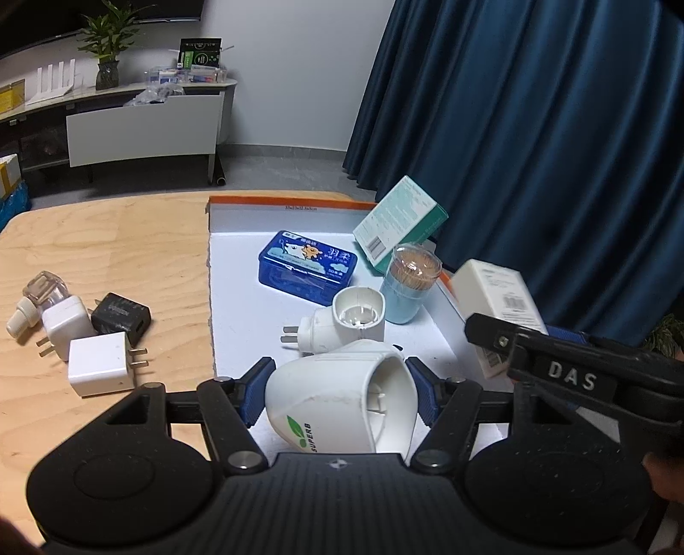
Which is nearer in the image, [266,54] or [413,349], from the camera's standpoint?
[413,349]

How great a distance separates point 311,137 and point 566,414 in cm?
177.8

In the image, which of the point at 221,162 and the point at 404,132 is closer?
the point at 404,132

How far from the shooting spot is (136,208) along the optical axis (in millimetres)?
349

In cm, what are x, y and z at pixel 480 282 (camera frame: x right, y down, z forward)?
(8.6, -0.7, 18.5)

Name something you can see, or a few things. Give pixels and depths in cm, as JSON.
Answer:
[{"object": "teal box", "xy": [400, 224], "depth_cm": 33.7}, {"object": "tray", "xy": [240, 308], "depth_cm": 27.5}]

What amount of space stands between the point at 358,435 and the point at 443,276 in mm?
253

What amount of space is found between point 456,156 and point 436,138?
0.334 ft

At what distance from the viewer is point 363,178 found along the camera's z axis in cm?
148.0

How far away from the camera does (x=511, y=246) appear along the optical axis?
0.88 metres

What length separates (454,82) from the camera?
0.92m

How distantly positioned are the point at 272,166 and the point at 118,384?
4.879ft

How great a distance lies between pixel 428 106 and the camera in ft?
3.61

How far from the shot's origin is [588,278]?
0.68 metres

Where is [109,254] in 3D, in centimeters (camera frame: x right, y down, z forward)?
(-25.6, -4.3, 27.9)

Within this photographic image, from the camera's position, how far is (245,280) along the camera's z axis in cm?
30.1

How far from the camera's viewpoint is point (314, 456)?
60mm

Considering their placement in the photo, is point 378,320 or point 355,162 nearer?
point 378,320
